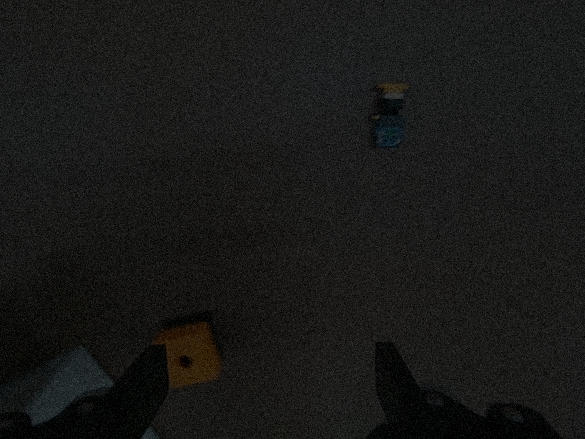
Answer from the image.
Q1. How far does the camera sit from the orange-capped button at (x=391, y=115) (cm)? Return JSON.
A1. {"result_cm": 43.7}

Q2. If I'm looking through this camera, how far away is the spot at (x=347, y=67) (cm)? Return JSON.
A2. {"result_cm": 44.5}

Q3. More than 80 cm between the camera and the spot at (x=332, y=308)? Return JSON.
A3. {"result": false}

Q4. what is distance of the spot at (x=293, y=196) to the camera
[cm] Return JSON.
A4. {"result_cm": 49.3}

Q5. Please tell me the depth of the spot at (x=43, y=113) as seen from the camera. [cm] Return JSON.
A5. {"result_cm": 45.3}

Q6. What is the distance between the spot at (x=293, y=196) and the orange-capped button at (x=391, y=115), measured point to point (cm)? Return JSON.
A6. {"result_cm": 16.4}

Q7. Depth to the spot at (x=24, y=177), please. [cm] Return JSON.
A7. {"result_cm": 47.6}

